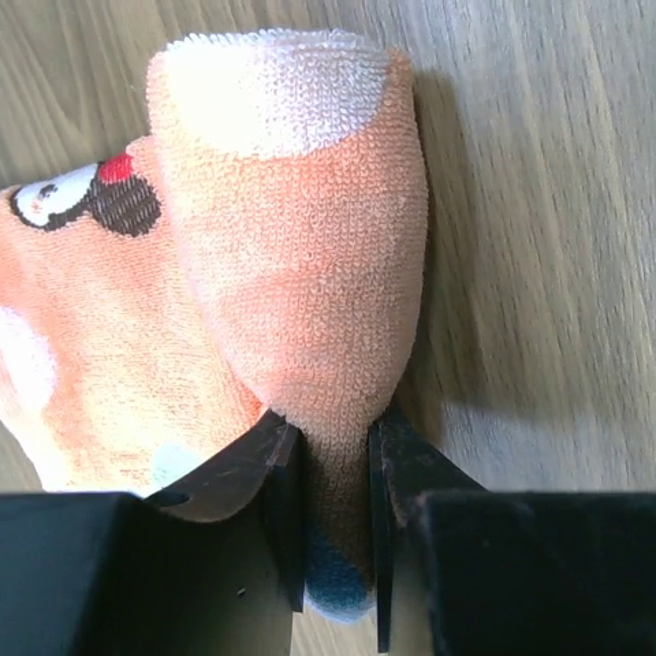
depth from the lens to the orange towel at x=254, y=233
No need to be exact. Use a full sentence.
Relative to the camera, the orange towel at x=254, y=233 sits at a depth of 11 cm.

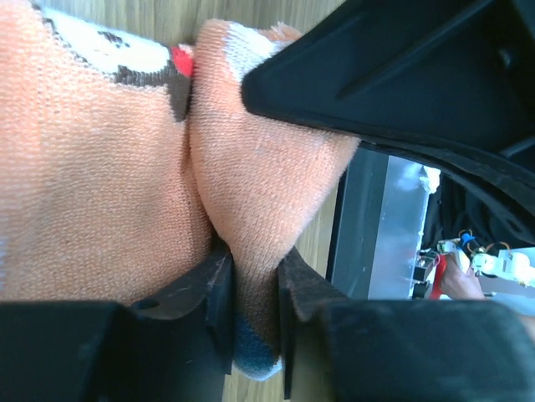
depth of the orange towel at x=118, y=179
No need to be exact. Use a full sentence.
Relative to the camera, the orange towel at x=118, y=179 sits at a depth of 10 cm.

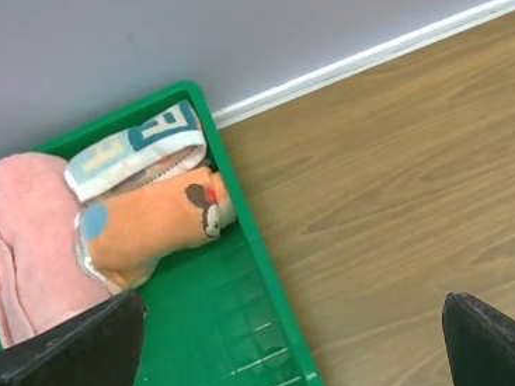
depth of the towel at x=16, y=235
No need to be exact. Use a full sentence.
Relative to the camera, the towel at x=16, y=235 sits at a depth of 47 cm.

